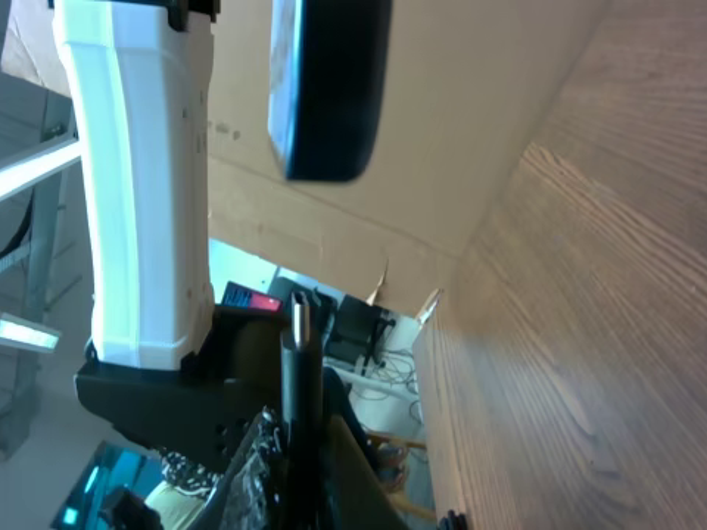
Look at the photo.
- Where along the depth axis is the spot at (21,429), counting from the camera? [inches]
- 180.2 in
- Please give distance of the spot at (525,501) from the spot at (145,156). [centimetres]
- 45.9 cm
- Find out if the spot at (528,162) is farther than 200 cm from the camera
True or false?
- false
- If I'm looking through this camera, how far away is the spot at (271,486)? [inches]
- 2.5 in
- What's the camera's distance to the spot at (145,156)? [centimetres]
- 21.2 cm
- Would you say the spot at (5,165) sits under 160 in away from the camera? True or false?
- true
